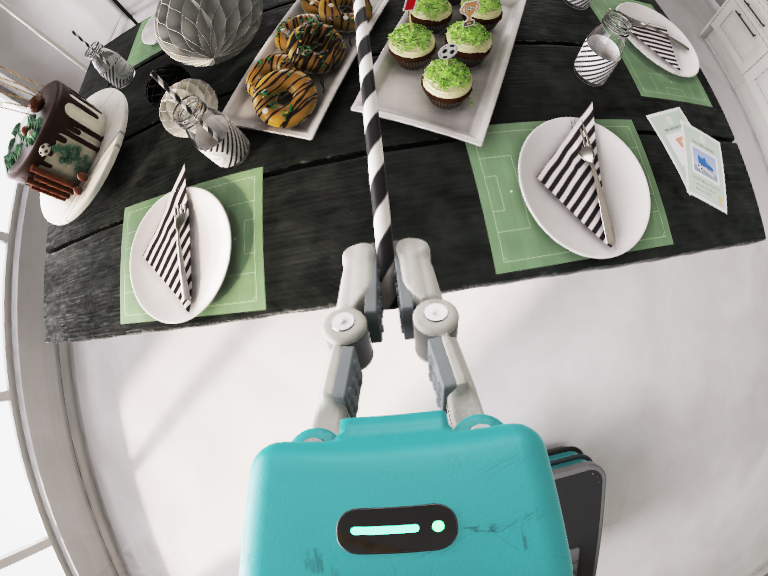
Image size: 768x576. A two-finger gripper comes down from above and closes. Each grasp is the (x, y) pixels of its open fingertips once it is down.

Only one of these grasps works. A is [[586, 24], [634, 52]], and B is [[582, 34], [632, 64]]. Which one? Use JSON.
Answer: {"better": "A", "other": "misses"}

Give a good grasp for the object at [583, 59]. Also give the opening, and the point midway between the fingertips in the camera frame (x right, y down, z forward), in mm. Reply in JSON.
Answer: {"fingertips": [[591, 22], [630, 47]], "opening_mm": 66, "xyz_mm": [321, -358, 323]}

